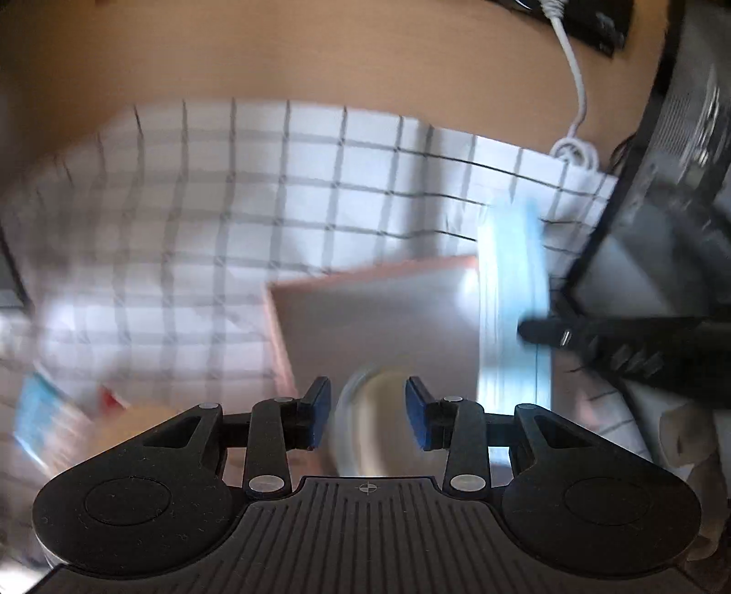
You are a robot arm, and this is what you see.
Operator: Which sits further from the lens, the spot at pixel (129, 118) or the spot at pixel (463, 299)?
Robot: I think the spot at pixel (463, 299).
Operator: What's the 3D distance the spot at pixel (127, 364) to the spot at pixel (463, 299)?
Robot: My estimate is 32.4 centimetres.
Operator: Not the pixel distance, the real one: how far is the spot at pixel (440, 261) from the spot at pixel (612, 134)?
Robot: roughly 26.2 centimetres
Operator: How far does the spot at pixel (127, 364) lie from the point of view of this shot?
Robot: 24.4 centimetres from the camera.
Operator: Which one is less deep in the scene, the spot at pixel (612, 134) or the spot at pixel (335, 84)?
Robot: It's the spot at pixel (335, 84).
